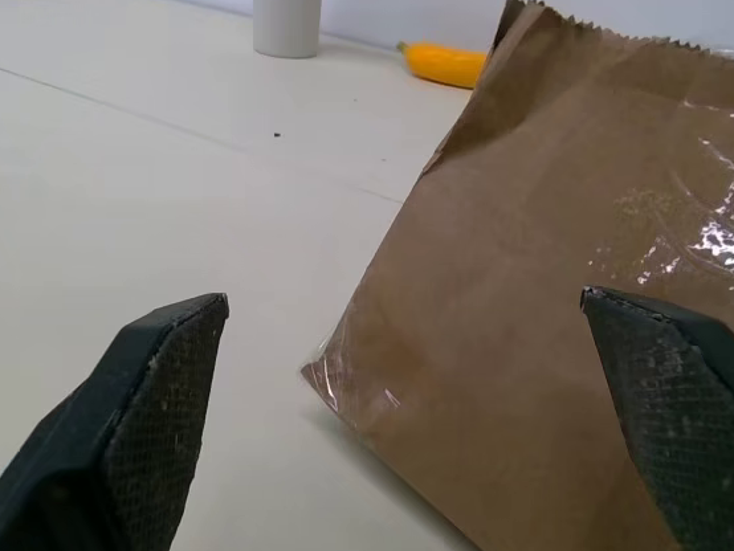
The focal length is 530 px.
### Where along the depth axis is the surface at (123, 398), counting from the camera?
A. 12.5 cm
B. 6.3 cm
B

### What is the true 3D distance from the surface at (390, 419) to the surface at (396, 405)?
0.4 cm

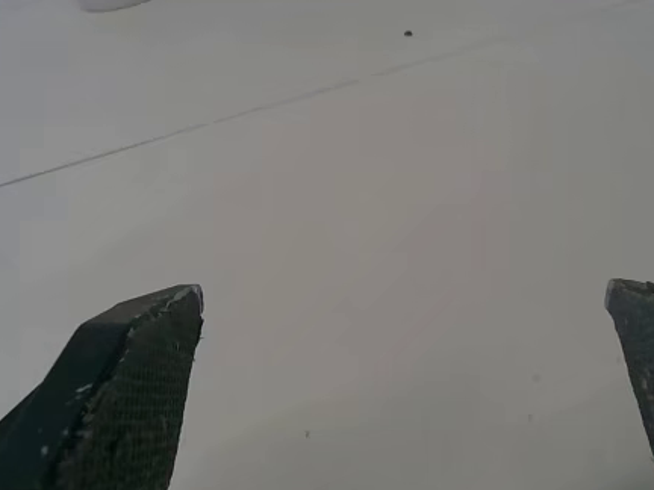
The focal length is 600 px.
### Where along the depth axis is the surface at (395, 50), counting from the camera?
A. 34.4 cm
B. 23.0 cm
A

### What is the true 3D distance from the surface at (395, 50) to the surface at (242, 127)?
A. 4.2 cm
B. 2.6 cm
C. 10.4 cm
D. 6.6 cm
C

